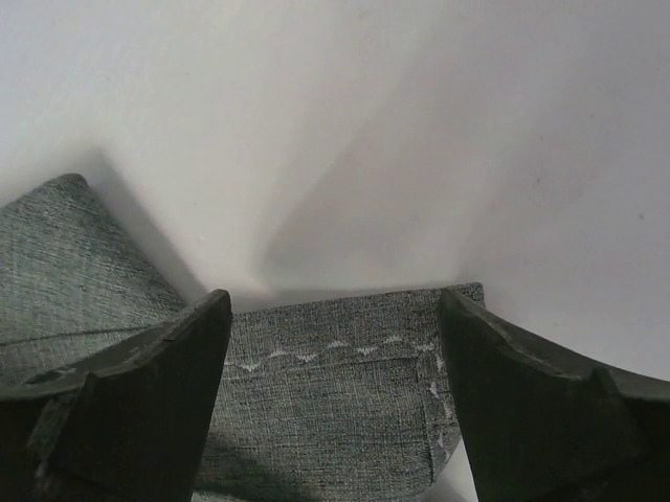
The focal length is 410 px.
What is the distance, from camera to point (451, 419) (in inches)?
6.47

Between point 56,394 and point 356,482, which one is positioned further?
point 356,482

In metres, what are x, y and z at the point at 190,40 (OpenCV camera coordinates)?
(-0.055, -0.079, 0.151)

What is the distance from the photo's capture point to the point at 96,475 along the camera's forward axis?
0.222 feet

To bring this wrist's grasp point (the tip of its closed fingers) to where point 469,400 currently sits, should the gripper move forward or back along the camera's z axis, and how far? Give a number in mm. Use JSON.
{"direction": "back", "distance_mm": 35}

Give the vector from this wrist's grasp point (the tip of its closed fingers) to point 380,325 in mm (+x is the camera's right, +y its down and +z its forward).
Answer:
(18, 13, 12)

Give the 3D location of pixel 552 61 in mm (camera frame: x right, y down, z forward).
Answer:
(73, -65, 139)

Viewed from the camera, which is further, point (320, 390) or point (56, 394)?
point (320, 390)

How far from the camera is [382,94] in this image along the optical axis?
14.7 cm

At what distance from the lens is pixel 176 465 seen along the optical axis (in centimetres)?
9.7

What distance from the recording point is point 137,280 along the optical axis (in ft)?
0.556

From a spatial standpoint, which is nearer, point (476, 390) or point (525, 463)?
point (525, 463)

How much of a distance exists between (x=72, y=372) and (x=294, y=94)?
0.115m

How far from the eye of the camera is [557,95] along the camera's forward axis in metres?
0.140

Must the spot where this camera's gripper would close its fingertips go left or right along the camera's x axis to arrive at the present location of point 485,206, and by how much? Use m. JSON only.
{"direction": "right", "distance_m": 0.056}

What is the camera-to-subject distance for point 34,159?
0.166 m

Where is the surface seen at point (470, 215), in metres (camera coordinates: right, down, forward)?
(0.049, -0.013, 0.151)

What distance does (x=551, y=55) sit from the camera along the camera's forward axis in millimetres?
138

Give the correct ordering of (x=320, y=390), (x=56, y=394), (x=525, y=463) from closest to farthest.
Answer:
(x=56, y=394), (x=525, y=463), (x=320, y=390)

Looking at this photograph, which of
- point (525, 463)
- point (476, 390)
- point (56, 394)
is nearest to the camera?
point (56, 394)

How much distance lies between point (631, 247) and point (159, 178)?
180mm

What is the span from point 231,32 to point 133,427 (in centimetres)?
13.4

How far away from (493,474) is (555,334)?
76 millimetres

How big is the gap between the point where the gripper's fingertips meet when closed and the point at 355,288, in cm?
1.4

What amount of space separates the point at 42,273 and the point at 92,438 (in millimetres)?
143

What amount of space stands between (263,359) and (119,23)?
142mm

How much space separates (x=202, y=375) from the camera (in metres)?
0.116
